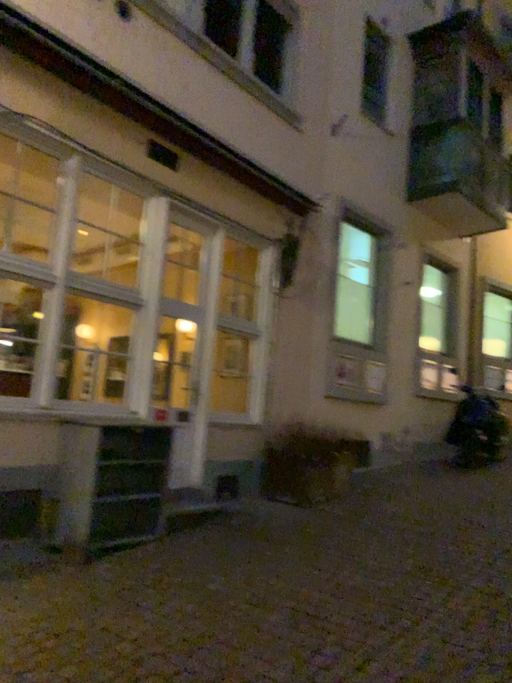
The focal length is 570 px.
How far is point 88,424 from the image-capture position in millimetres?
4102

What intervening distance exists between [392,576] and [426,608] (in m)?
0.47

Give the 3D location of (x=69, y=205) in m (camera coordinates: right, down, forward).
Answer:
(-1.43, -0.99, 4.39)

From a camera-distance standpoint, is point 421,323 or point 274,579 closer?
point 274,579

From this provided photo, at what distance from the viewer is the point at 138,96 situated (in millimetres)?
4457

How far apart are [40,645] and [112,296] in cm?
267

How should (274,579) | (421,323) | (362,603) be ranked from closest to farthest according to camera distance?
(362,603) < (274,579) < (421,323)

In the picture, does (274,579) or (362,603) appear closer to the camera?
(362,603)

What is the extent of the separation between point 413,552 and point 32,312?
329 cm

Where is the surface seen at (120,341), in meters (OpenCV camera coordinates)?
(-1.13, 0.06, 4.76)

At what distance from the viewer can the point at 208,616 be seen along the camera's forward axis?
304 centimetres

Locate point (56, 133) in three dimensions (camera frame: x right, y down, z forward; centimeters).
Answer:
(-146, -147, 418)

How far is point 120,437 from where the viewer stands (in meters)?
4.49

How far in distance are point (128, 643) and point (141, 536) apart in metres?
1.67

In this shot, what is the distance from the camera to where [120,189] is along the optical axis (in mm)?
4824

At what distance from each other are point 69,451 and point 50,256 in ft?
4.75

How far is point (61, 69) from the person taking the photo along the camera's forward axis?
13.5ft

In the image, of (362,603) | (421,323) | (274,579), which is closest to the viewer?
(362,603)

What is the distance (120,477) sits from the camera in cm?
452

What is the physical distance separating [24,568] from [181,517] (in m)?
1.45

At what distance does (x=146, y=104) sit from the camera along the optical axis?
4527 millimetres

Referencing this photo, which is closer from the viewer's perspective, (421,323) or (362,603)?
(362,603)

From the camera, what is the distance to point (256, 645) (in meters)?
2.71
